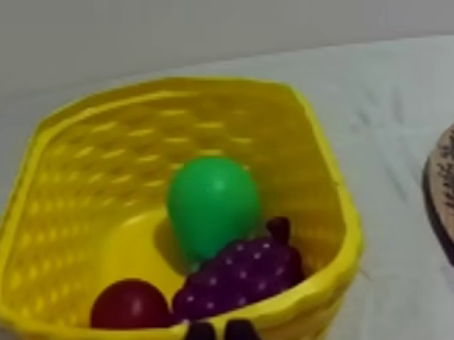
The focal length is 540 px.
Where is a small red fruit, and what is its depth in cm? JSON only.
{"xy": [130, 305], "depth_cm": 30.5}
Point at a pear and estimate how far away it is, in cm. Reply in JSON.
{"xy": [212, 204], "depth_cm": 36.5}
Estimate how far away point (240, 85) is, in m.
0.386
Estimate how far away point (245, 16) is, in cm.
65.2
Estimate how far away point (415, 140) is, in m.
0.477
